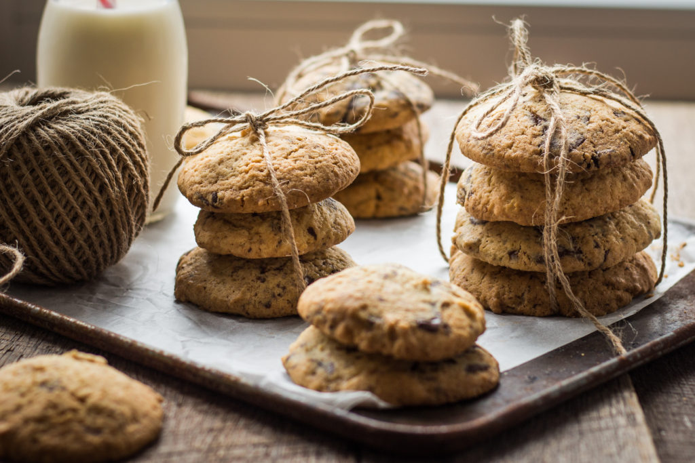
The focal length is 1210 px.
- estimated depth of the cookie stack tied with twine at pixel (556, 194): 0.438 meters
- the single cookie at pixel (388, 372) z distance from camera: 0.397 meters
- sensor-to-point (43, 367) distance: 0.392 meters
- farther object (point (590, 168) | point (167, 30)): point (167, 30)
